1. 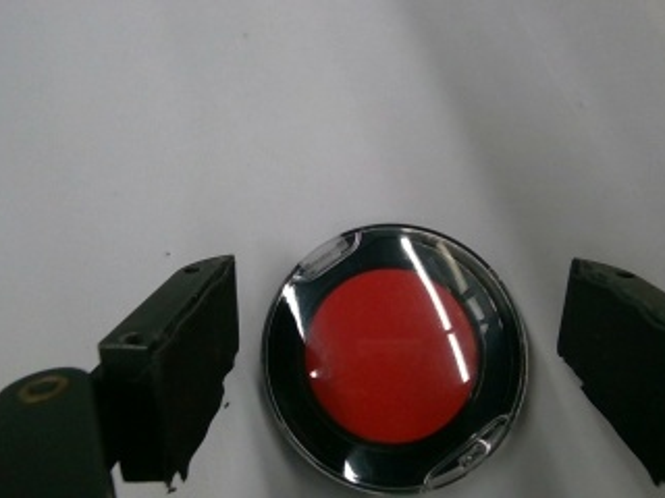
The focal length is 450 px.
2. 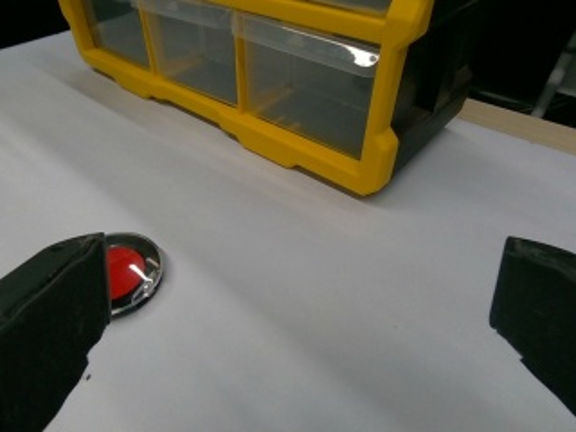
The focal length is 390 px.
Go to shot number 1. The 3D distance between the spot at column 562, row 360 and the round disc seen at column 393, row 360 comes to 4.2 cm.
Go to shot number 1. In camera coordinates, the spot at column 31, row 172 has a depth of 13.4 cm.
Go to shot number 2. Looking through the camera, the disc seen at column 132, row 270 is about 22.5 cm away.
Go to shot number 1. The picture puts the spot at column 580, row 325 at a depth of 8.3 cm.
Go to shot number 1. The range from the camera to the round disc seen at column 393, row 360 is 10.6 cm.
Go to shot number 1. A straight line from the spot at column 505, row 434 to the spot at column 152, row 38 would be 15.2 cm long.
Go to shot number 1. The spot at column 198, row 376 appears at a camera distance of 7.5 cm.
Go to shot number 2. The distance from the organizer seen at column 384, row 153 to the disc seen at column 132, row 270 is 17.1 cm.
